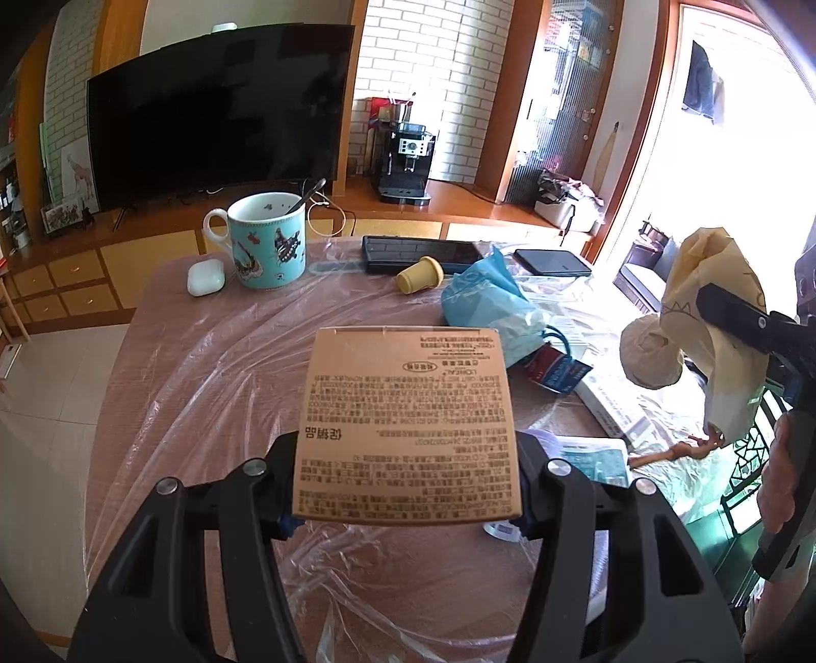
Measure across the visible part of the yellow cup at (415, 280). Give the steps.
Actual size ≈ 5.0 cm
Endpoints: (401, 291), (440, 264)
Size in the image = √((440 - 401)² + (291 - 264)²) = 47 px
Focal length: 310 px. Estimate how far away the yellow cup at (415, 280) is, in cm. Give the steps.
Distance from the camera = focal length × actual size / size in the image = 310 × 5.0 / 47 = 33.0 cm
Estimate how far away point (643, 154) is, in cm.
107.8
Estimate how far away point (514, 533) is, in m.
0.17
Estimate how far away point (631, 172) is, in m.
1.17
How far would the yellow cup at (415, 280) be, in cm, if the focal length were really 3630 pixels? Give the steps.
Distance from the camera = focal length × actual size / size in the image = 3630 × 5.0 / 47 = 386.2 cm
